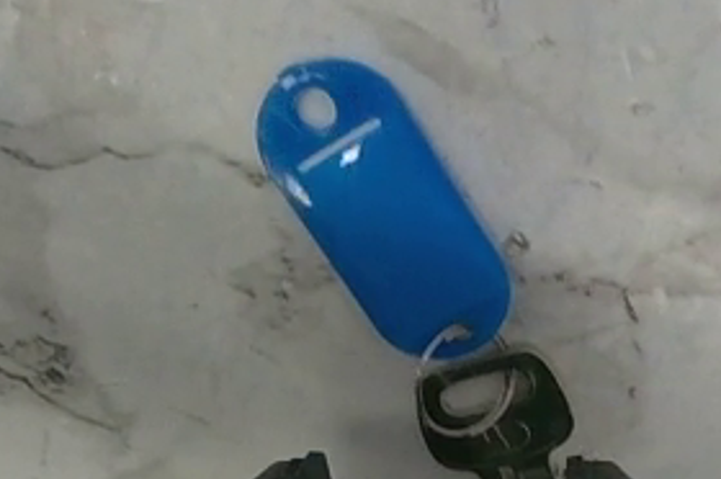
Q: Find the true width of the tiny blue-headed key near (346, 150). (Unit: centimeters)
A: 2.2 cm
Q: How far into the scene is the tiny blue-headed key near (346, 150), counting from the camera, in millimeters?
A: 143 mm
